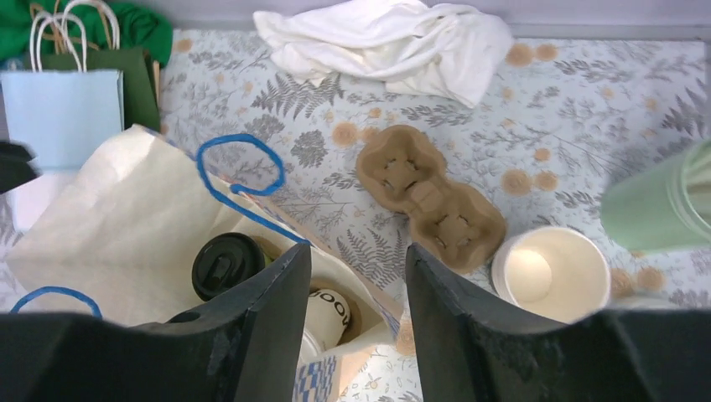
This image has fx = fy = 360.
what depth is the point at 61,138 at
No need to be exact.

about 595 millimetres

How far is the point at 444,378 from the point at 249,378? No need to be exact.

about 45 millimetres

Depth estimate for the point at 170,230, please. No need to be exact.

about 409 millimetres

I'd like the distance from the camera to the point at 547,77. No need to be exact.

about 538 millimetres

